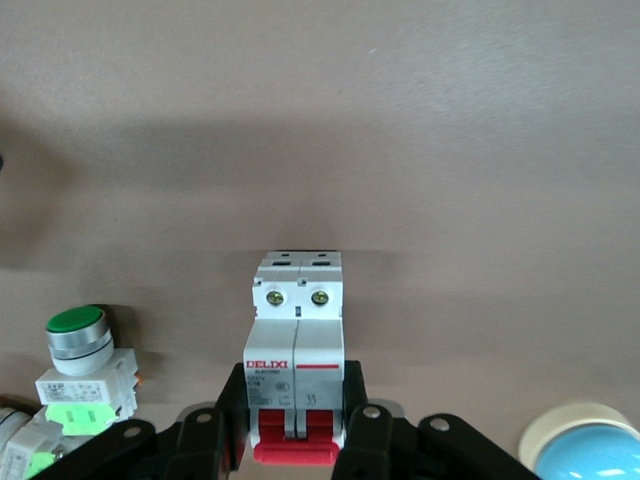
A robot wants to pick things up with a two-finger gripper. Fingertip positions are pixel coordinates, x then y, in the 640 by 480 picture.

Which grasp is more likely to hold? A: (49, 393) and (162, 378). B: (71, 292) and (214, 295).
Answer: A

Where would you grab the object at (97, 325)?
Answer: [[47, 359], [148, 358]]

